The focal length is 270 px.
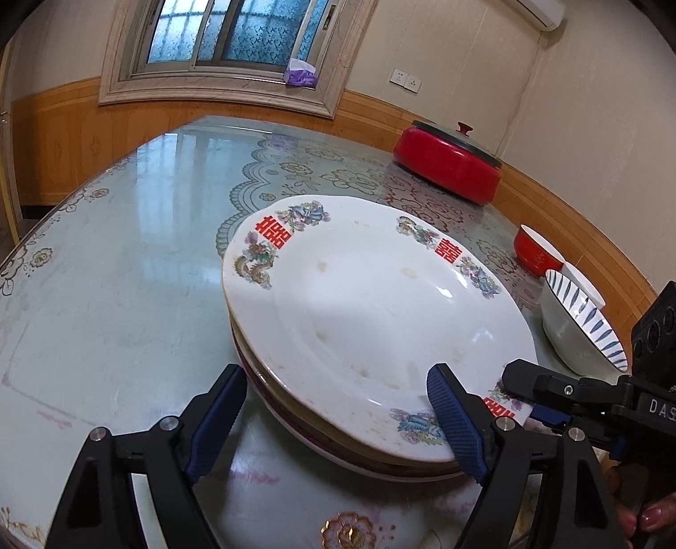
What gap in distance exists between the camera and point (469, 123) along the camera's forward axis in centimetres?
137.3

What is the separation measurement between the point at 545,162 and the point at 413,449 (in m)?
1.767

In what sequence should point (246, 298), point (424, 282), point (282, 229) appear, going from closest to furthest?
point (246, 298), point (282, 229), point (424, 282)

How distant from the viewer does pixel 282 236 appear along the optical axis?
177 millimetres

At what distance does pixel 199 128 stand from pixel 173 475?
686mm

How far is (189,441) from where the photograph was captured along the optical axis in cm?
6.1

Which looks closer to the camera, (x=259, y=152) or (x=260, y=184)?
(x=260, y=184)

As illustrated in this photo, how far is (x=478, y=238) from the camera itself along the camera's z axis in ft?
1.449

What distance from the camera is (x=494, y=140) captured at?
1.456 metres

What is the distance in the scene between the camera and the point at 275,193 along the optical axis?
0.325m

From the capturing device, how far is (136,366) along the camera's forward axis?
4.46 inches

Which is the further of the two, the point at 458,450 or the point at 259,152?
the point at 259,152

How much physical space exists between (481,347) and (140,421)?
20.7cm

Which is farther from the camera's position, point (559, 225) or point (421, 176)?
point (559, 225)

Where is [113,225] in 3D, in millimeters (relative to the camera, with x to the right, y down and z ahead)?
(-210, -50, 190)

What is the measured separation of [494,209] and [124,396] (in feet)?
3.085

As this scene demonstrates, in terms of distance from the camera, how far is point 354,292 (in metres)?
0.181

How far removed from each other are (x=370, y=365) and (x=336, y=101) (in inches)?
56.86

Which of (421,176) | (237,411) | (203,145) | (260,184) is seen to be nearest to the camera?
(237,411)

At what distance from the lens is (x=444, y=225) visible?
16.82 inches

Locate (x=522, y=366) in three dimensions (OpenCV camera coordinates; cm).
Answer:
(10.2, 4.9, 12.0)

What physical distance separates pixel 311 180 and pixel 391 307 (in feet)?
0.919

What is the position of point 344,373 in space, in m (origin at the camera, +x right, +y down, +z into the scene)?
(0.003, 0.048, 0.126)
